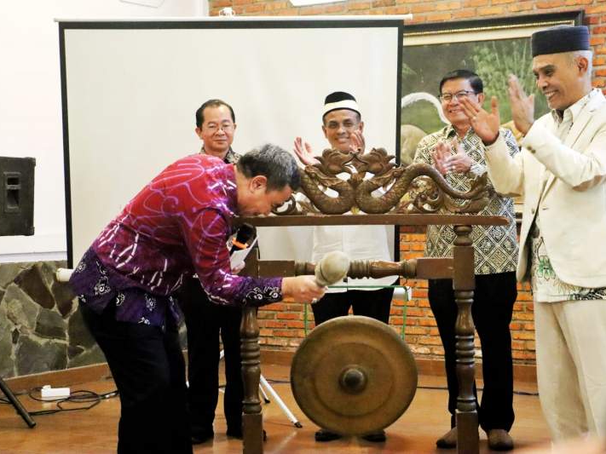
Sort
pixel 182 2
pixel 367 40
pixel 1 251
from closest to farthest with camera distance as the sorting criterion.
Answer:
pixel 367 40, pixel 1 251, pixel 182 2

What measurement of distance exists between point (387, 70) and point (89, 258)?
7.17ft

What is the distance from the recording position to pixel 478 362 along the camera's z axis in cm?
538

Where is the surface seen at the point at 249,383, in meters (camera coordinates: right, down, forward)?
(-0.17, 0.49, 2.70)

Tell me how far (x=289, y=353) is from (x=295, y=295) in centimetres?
369

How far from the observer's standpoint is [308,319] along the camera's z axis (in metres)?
5.96

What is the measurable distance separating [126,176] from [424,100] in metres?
2.19

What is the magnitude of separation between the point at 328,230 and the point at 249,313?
1.17 m

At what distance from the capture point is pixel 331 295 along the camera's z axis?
12.2 feet

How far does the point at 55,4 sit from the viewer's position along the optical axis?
5.37 metres

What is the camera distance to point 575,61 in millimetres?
2672

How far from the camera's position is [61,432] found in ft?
13.9

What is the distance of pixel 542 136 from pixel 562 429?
95 cm

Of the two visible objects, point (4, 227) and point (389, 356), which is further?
point (4, 227)

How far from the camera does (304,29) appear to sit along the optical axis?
4.25 m

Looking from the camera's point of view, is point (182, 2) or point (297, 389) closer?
point (297, 389)

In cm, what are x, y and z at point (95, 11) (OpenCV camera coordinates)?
(-134, -139, 558)

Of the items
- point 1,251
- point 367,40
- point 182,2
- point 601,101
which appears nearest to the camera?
point 601,101

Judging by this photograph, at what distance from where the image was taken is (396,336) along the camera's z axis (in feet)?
9.16

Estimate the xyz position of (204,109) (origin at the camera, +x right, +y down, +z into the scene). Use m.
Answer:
(-0.44, -0.52, 3.85)

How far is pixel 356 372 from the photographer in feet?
9.04

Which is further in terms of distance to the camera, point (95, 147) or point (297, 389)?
point (95, 147)

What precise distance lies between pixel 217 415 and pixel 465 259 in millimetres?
2218
